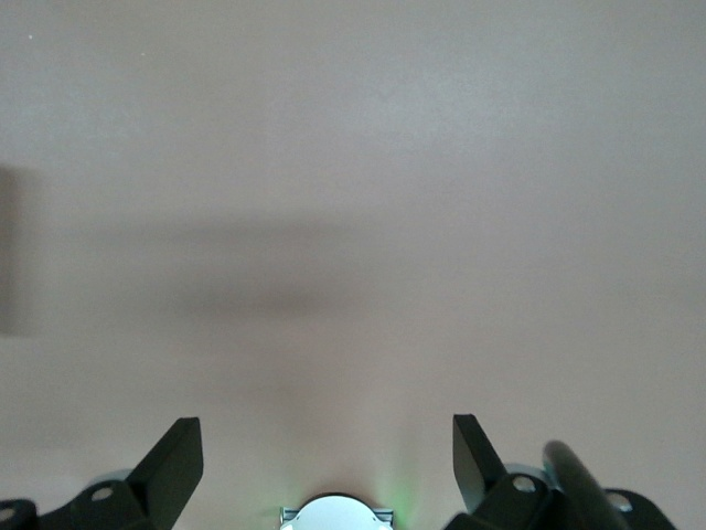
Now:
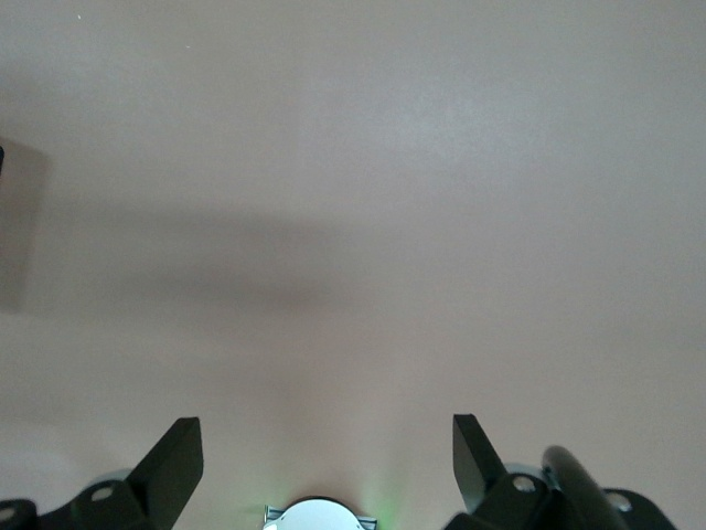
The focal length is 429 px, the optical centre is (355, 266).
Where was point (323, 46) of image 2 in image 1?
[280, 37]
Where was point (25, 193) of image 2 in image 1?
[3, 221]
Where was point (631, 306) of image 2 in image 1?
[629, 268]
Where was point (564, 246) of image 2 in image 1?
[552, 214]
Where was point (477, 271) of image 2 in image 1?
[464, 249]
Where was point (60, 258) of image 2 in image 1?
[46, 282]
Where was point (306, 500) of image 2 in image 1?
[319, 498]
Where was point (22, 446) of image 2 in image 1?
[35, 471]
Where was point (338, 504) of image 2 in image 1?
[352, 498]
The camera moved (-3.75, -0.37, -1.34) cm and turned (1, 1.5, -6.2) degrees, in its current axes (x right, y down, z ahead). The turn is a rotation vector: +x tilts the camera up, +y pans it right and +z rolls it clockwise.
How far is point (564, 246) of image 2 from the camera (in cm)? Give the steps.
Match in image 1: (552, 214)
Lens distortion: small
Corrected for the turn = (552, 214) rotated by (-1, -1.5, 6.2) degrees = (542, 243)
Disparity in x = 542 - 564 = -22 px
Pixels from centre = 542 - 355 = 187 px
Depth = (focal length * move right - pixels from centre * move ahead) / disparity = (429 * (-3.75) - 187 * (-1.34)) / (-22) = (-1608.75 - (-250.58)) / (-22) = -1358.17 / (-22) = 61.7 cm
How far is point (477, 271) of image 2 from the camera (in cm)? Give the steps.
Match in image 1: (464, 249)
Lens distortion: small
Corrected for the turn = (464, 249) rotated by (-1, -1.5, 6.2) degrees = (453, 268)
Disparity in x = 453 - 477 = -24 px
Pixels from centre = 453 - 355 = 98 px
Depth = (focal length * move right - pixels from centre * move ahead) / disparity = (429 * (-3.75) - 98 * (-1.34)) / (-24) = (-1608.75 - (-131.32)) / (-24) = -1477.43 / (-24) = 61.6 cm
